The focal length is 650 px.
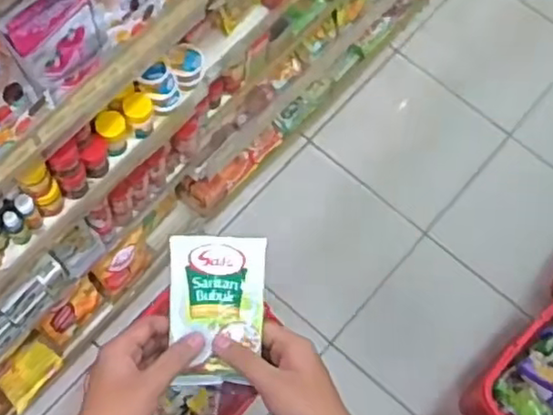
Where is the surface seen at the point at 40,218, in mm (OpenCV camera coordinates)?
(-355, 16, 936)

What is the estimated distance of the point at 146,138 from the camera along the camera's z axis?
3.430 feet

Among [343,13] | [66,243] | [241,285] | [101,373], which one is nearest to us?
[101,373]

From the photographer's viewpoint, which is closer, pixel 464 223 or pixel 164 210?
pixel 164 210

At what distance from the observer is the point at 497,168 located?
6.467 feet

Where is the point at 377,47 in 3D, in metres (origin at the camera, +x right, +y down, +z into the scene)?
(0.277, -0.446, 1.958)

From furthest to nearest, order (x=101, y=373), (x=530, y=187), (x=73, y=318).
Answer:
(x=530, y=187) → (x=73, y=318) → (x=101, y=373)

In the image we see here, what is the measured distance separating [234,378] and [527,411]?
4.061ft

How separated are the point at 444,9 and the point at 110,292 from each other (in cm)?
156.3

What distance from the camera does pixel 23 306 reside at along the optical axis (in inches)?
42.92

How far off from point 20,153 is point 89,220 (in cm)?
40.4

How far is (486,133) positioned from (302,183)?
0.553 metres

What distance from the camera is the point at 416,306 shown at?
176.9 cm

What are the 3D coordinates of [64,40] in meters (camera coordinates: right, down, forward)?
(-0.251, -0.194, 0.759)

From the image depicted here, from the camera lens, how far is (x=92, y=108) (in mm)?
842

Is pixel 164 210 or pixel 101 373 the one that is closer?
pixel 101 373

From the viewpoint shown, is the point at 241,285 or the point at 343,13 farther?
the point at 343,13

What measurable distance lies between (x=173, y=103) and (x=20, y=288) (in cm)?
40.4

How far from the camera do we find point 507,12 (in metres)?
2.264

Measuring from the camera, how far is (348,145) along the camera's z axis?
6.895 ft

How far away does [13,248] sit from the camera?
92.6cm

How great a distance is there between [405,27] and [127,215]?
46.78 inches

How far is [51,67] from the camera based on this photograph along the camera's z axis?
2.492 ft
